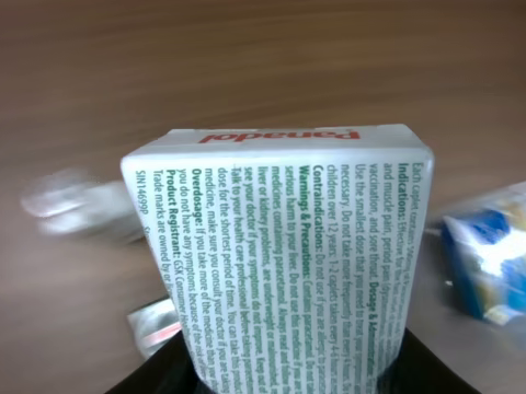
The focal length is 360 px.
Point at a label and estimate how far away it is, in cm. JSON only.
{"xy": [284, 241], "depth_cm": 6.3}
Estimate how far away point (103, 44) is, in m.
0.407
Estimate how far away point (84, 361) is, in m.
0.329
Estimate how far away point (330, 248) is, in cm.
6.3
